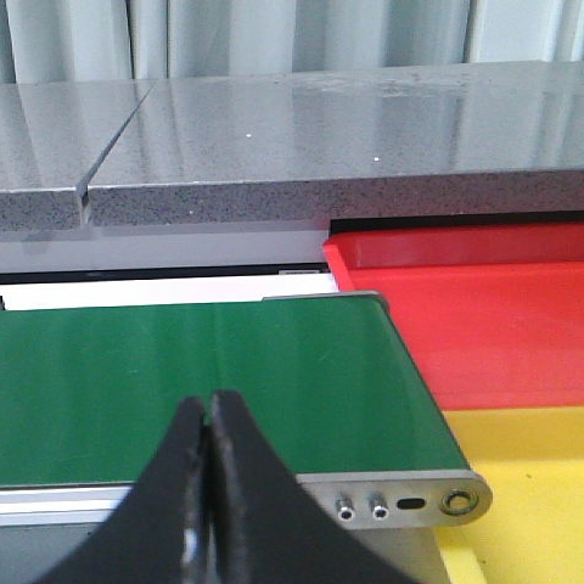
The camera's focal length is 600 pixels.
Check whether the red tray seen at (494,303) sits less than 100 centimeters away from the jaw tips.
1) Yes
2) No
1) Yes
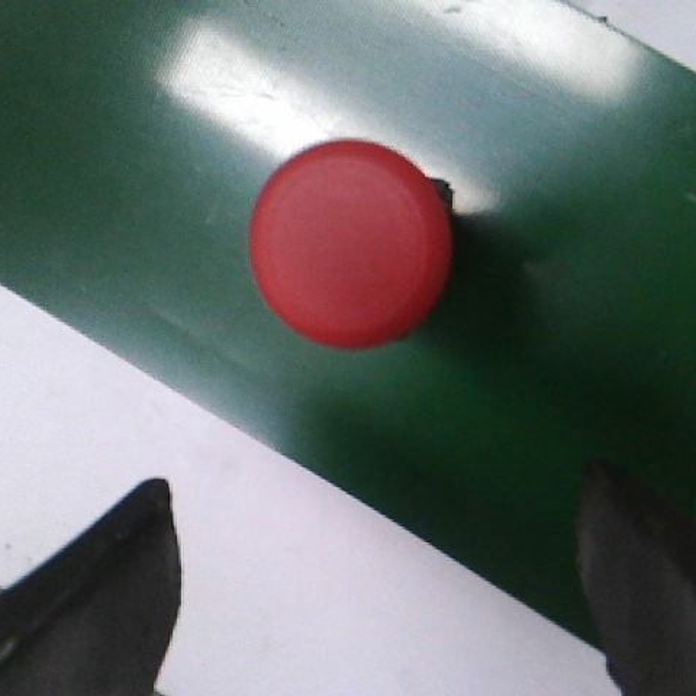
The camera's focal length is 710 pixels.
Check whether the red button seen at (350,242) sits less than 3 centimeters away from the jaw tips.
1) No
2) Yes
1) No
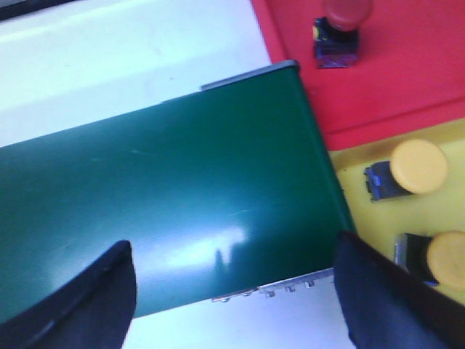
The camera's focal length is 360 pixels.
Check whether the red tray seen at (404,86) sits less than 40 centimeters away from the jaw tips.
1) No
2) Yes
2) Yes
